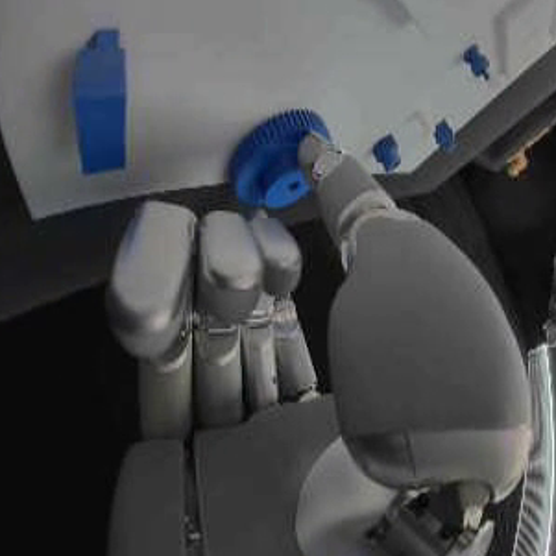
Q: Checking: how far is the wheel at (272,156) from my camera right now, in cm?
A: Looks like 11.7 cm.
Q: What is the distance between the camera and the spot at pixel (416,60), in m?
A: It's about 0.104 m away.
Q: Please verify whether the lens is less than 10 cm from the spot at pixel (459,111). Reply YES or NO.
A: NO
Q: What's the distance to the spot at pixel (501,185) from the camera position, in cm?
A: Somewhere near 172.7 cm.
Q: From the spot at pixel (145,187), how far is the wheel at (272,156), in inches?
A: Looks like 2.6 in.
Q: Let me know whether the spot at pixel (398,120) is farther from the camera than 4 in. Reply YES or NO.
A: YES
